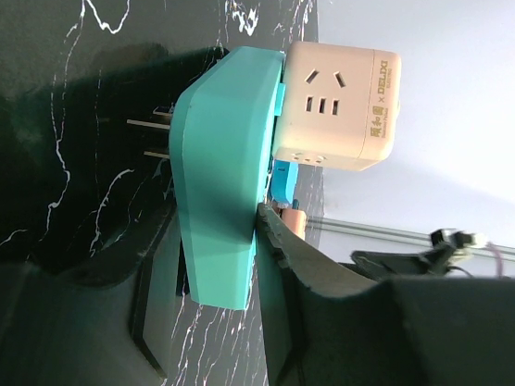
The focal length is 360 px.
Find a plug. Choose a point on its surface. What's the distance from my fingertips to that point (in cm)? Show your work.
Where the fingertips would meet: pixel (219, 214), depth ≈ 14.9 cm
Plug: pixel (336, 121), depth ≈ 17.3 cm
Forward = object depth − fingertip depth = 17.3 − 14.9 = 2.4 cm
Right of the fingertips ≈ 5.6 cm
Down from the fingertips ≈ -4.1 cm
Distance = √(forward² + right² + down²) = √(2.4² + 5.6² + (-4.1)²) = 7.3 cm
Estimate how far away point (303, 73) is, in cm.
17.7
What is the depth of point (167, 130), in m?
0.150
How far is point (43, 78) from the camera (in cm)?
9.7
